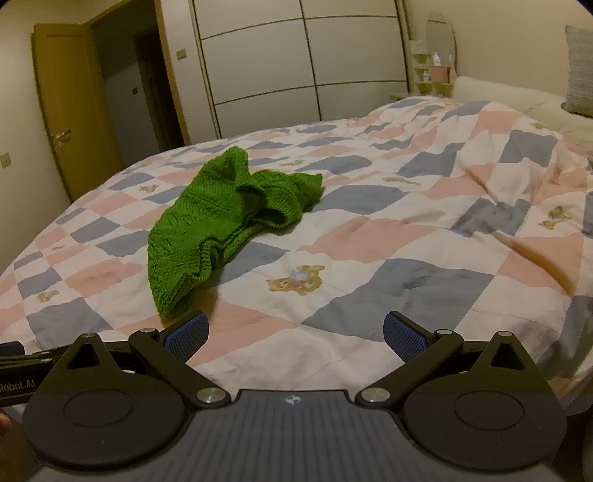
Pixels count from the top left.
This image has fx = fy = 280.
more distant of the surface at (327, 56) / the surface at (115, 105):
surface at (115, 105)
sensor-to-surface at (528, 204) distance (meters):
0.37
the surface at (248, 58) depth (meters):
1.85
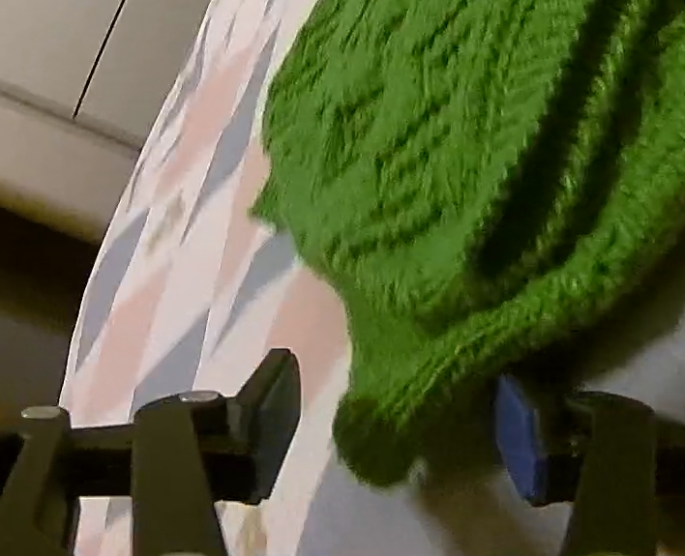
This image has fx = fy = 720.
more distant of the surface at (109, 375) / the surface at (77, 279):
surface at (77, 279)
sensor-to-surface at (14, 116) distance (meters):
2.10
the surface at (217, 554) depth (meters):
0.07
